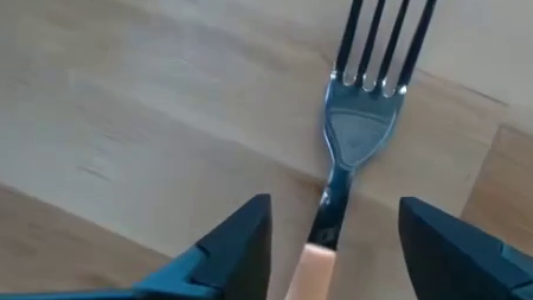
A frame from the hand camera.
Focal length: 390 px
TCP correction for the fork ... 0.6 cm right; 2.3 cm up
fingers to the fork forward along the gripper's pointing direction ... 2.2 cm
